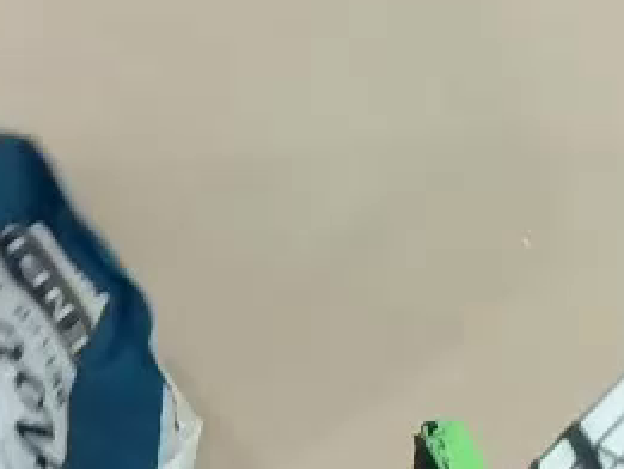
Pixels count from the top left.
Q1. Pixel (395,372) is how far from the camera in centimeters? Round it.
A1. 52

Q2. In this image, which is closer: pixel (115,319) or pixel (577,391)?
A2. pixel (115,319)

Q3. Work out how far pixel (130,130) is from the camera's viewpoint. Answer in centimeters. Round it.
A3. 48

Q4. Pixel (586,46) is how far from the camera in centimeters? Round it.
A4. 52

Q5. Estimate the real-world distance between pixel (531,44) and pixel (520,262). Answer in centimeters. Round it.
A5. 13

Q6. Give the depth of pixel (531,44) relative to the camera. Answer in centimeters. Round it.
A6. 52

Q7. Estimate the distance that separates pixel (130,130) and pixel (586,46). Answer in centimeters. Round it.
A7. 29

